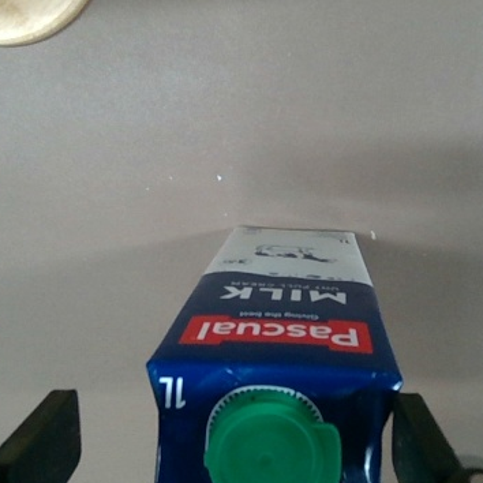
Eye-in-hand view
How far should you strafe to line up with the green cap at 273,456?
Right: 0.5 inches
